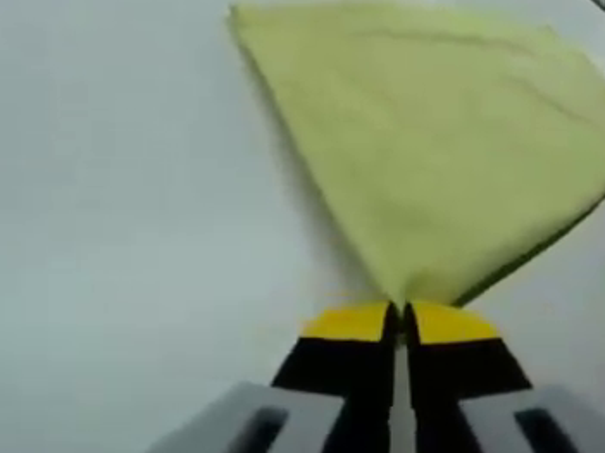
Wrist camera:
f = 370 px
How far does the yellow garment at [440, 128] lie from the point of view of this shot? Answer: 18.7 cm
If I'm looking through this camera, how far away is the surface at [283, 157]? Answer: 16.6 cm
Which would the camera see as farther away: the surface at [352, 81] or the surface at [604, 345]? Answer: The surface at [352, 81]
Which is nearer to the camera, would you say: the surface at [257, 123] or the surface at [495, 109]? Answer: The surface at [257, 123]
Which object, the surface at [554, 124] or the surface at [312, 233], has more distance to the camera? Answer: The surface at [554, 124]
